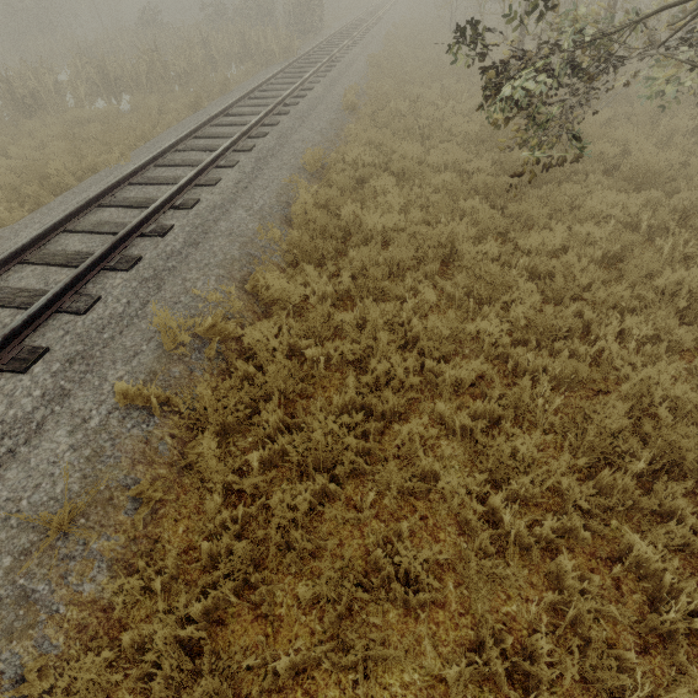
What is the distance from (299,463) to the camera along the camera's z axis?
4.17 metres

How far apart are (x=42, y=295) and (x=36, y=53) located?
31604mm

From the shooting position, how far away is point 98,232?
6.65 meters

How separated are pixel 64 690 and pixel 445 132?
12.4 metres

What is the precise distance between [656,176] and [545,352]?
6045 millimetres

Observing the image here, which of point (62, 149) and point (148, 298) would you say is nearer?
point (148, 298)

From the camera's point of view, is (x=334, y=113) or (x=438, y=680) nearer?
(x=438, y=680)

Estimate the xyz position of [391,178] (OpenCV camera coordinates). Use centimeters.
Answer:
(85, -348, 803)

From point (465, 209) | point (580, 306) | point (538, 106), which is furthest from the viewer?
point (465, 209)

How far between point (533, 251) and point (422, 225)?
182cm

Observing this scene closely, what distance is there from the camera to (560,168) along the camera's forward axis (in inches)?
333

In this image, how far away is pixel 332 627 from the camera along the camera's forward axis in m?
3.04

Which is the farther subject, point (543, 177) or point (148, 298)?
point (543, 177)

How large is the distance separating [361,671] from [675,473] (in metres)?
3.48

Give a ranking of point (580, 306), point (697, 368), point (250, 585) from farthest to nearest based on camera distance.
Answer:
1. point (580, 306)
2. point (697, 368)
3. point (250, 585)

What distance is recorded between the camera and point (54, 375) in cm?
435

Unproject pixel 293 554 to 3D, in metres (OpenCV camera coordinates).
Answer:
(-0.47, 1.70, 3.25)

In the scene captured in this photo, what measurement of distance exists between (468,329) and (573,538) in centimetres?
242

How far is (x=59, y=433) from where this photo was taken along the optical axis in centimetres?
392

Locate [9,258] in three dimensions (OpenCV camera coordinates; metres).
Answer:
(-5.32, -1.41, 5.92)

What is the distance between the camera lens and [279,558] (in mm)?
3521

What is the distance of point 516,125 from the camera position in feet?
19.4

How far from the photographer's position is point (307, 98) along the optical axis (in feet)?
42.2
